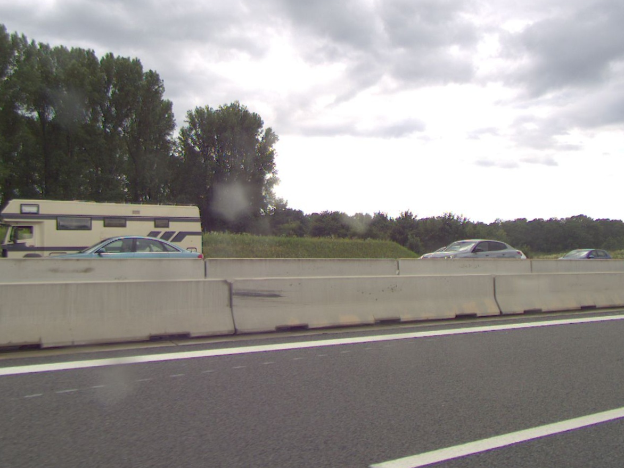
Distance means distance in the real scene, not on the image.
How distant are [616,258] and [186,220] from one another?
19.0m

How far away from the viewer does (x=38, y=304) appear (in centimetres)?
664

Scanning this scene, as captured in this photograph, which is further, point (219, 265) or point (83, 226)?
point (83, 226)

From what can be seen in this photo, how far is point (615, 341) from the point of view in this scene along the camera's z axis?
824cm

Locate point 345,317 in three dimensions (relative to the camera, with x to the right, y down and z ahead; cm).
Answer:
(57, 139, 911)

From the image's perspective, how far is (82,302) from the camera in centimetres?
693

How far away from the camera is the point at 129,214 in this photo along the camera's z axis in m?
24.5

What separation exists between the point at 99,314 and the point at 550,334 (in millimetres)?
6916

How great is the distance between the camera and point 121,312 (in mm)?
7213

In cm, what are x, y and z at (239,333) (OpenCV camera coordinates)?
(-113, 147, 801)

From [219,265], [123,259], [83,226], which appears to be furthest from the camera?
[83,226]

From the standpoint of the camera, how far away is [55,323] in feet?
22.0

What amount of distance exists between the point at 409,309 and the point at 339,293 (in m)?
1.55

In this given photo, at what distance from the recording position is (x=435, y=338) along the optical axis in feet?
27.1

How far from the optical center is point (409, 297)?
10.1m

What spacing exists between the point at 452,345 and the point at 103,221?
20081mm

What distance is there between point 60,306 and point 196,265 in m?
5.65

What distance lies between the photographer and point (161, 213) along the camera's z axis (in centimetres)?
2528

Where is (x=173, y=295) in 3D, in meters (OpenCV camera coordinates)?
(-2.06, 0.88, 7.64)

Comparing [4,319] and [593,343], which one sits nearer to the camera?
[4,319]

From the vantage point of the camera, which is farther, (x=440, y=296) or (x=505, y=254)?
(x=505, y=254)

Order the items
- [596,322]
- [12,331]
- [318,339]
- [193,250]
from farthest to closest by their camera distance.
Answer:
[193,250], [596,322], [318,339], [12,331]

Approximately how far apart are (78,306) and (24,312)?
663 millimetres
